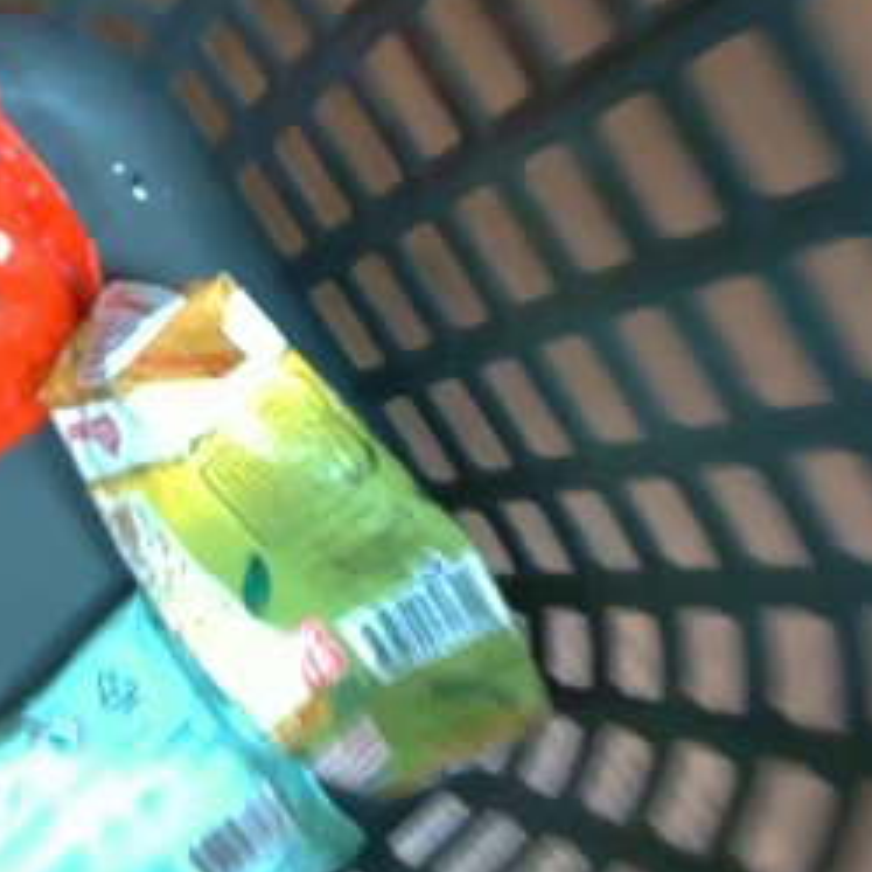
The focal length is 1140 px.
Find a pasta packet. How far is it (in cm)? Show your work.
Location: (313, 576)
Opposite edges: (85, 330), (477, 755)
Span in pixels = sqrt((477 - 85)^2 + (755 - 330)^2) = 578 px
Physical span: about 13.3 cm
Distance from the camera = focal length * physical span / span in pixels = 1140 * 13.3 / 578 = 26.2 cm
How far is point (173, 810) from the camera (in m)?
0.268
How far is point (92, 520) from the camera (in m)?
0.290
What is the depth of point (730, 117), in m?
0.177
